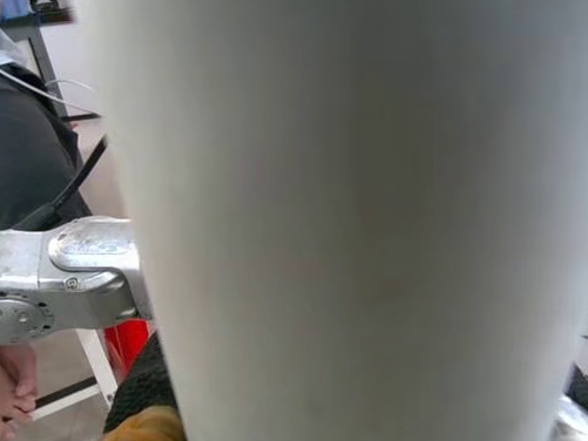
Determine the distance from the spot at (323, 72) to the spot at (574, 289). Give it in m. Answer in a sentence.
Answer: The spot at (574, 289) lies at a distance from the spot at (323, 72) of about 0.040 m.
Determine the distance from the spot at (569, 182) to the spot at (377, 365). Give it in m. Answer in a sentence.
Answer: The spot at (377, 365) lies at a distance from the spot at (569, 182) of about 0.029 m.
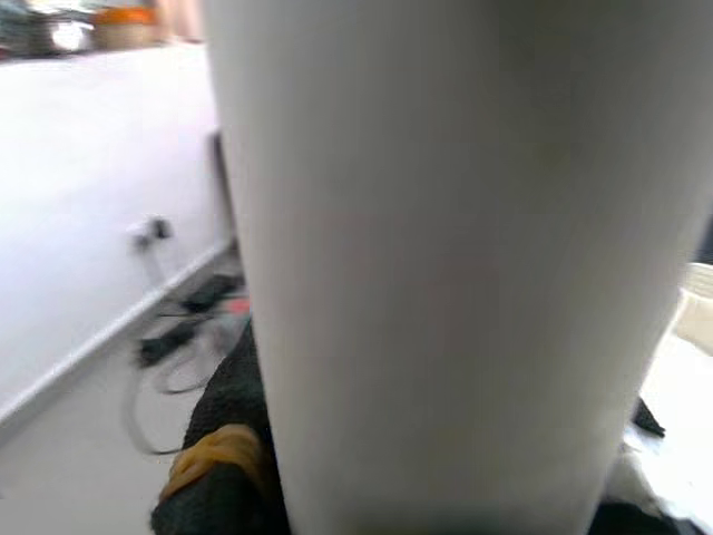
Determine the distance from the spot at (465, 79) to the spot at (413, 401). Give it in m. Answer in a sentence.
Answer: The spot at (413, 401) lies at a distance from the spot at (465, 79) of about 0.037 m.
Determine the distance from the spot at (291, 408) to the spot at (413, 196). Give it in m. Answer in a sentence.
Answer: The spot at (413, 196) lies at a distance from the spot at (291, 408) of about 0.037 m.
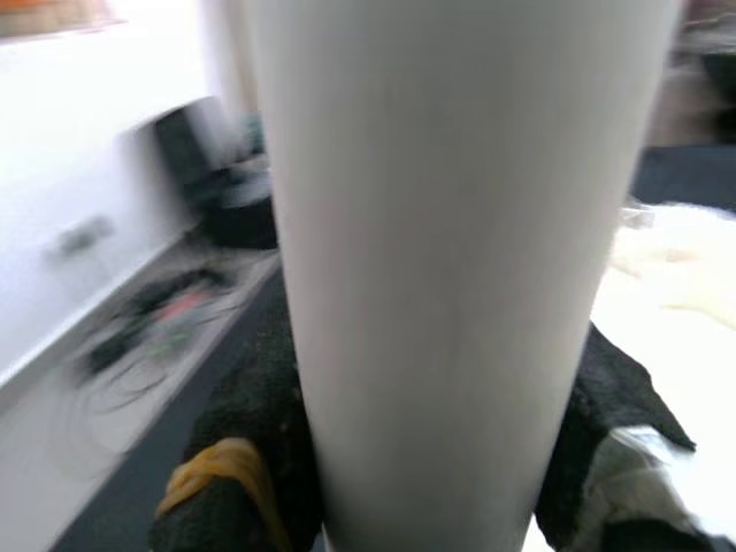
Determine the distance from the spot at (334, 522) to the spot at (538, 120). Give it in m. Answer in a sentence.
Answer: The spot at (538, 120) lies at a distance from the spot at (334, 522) of about 0.059 m.
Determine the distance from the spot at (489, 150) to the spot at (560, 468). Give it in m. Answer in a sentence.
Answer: The spot at (560, 468) lies at a distance from the spot at (489, 150) of about 0.044 m.
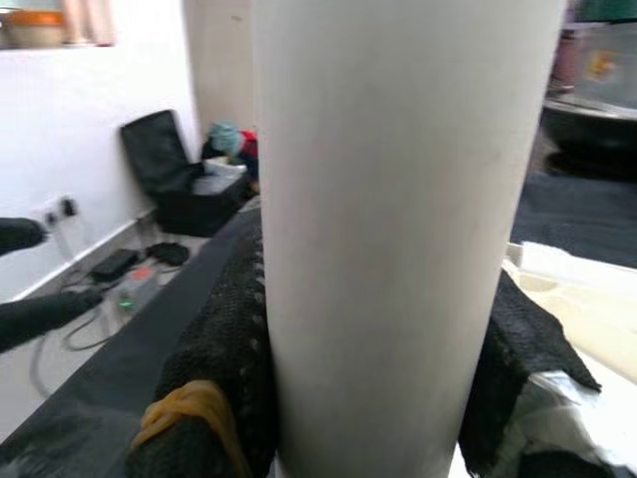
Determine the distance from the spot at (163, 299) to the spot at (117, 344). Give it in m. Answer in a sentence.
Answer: The spot at (117, 344) lies at a distance from the spot at (163, 299) of about 0.057 m.
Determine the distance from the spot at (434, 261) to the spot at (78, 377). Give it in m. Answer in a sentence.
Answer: The spot at (78, 377) lies at a distance from the spot at (434, 261) of about 0.296 m.
